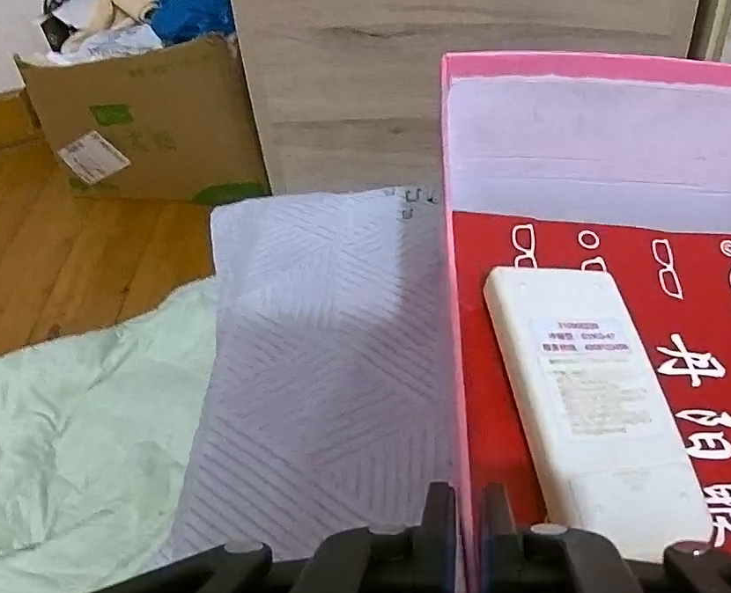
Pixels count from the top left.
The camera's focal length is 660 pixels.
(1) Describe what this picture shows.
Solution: A dark gripper is at the edge of a pink-rimmed box holding a white remote on a red surface with white Chinese characters, with pale fabrics, a wooden floor and a full cardboard box nearby.
(2) What's the length of the vector from the pale green cloth at [39, 455] to the white remote at [594, 411]?
Solution: 62.9 centimeters
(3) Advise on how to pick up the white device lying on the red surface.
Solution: Grip it gently by its long sides
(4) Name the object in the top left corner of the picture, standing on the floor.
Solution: A filled cardboard box
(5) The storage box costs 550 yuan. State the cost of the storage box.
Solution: The storage box costs 550 yuan.
